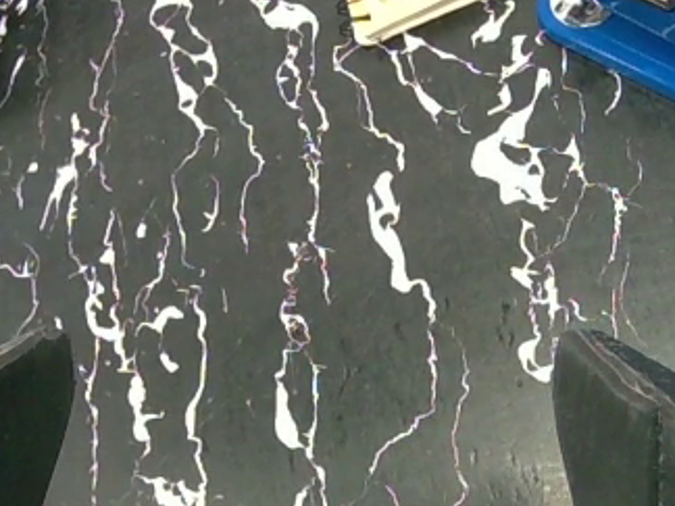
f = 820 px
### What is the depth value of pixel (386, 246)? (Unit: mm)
Around 322 millimeters.

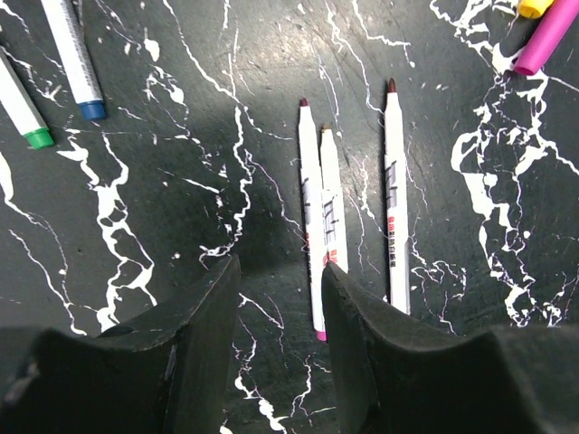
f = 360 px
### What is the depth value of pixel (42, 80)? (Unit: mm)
Around 158 millimeters.

